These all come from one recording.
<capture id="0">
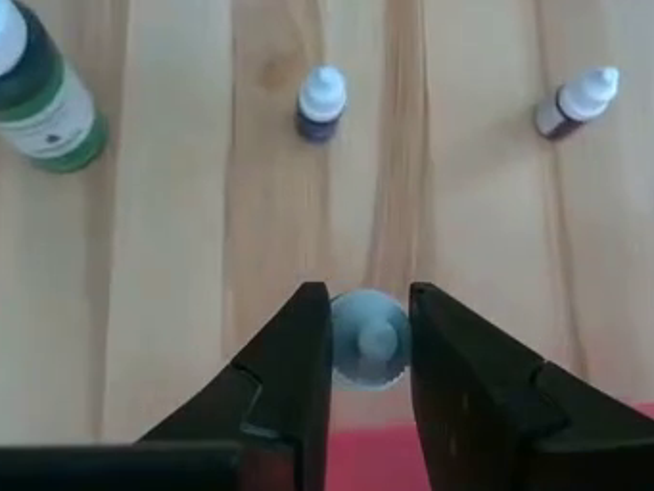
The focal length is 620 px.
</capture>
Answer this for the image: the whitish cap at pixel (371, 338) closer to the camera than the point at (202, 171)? Yes.
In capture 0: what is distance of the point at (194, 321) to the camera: 247 mm.
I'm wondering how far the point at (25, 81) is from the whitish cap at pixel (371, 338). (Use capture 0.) 138 mm.
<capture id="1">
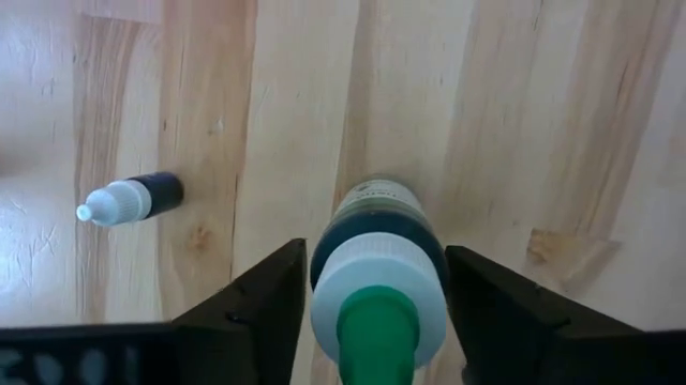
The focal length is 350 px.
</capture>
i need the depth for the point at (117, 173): 166 mm.
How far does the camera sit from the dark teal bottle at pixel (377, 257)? 64 mm.
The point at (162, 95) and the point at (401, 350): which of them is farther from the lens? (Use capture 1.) The point at (162, 95).
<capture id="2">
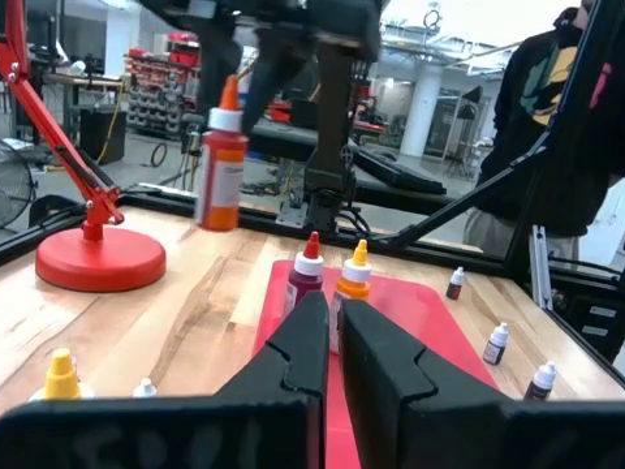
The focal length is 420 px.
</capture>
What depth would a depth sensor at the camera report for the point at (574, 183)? 1118 mm.
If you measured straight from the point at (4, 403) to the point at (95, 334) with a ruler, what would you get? 99 mm.
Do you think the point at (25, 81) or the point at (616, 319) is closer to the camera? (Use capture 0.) The point at (25, 81).
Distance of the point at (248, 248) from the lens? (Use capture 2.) 667 mm.
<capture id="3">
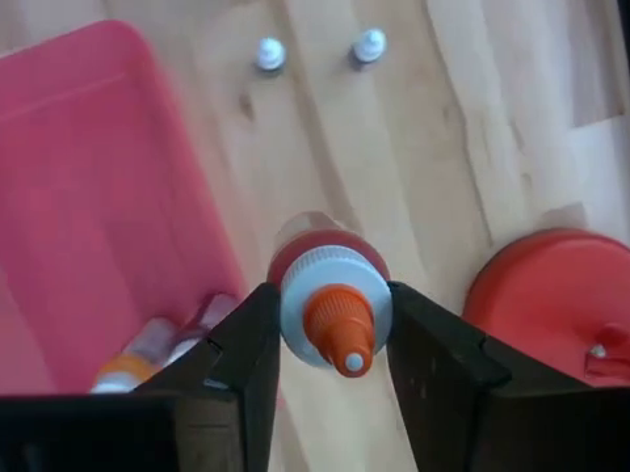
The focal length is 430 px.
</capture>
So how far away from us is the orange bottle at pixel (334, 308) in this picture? 94 mm.
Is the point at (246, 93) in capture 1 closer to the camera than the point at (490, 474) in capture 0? No.
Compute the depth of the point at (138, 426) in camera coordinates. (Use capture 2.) 33 mm.
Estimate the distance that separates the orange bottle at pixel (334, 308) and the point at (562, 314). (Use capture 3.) 291 mm.
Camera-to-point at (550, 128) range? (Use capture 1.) 147 mm.
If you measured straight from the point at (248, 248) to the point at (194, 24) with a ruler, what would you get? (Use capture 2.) 398 mm.
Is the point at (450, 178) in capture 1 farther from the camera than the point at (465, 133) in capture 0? No.
